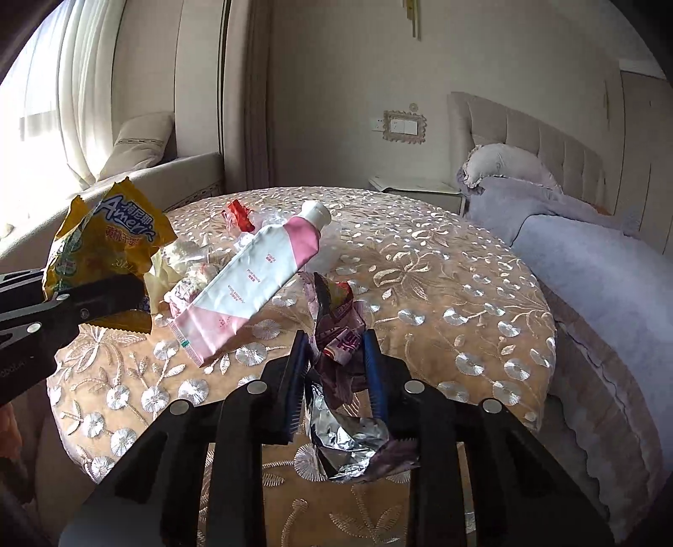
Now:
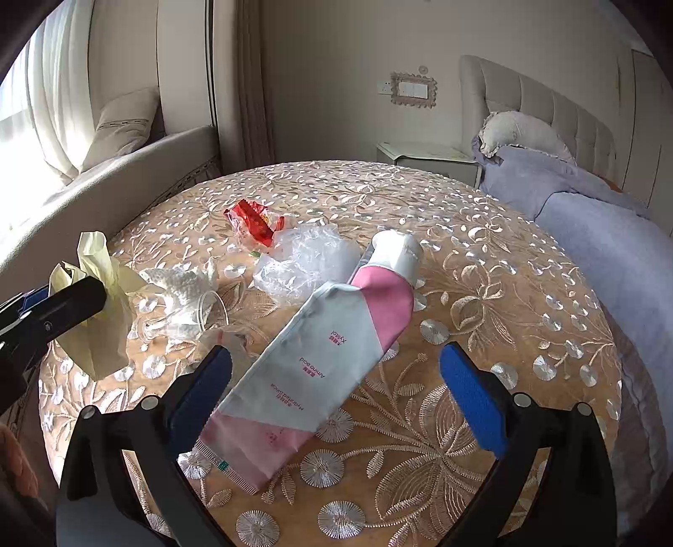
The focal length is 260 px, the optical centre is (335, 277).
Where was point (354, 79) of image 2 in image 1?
[350, 117]
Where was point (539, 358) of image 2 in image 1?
[451, 310]
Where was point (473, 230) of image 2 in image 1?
[418, 232]
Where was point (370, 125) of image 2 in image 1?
[363, 160]
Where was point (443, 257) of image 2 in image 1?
[382, 247]
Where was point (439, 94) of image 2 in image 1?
[428, 131]
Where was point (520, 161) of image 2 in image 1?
[501, 189]
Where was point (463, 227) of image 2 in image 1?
[409, 230]
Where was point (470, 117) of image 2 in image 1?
[457, 151]
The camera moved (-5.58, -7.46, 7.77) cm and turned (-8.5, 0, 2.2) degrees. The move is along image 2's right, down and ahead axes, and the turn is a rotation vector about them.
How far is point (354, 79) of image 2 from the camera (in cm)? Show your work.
Same point in image 1: (350, 117)
Lens distortion: too large to triangulate
Estimated depth ~ 106.9 cm
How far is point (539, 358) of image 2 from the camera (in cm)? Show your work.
Same point in image 1: (451, 310)
Lens distortion: too large to triangulate
Estimated depth ~ 15.7 cm
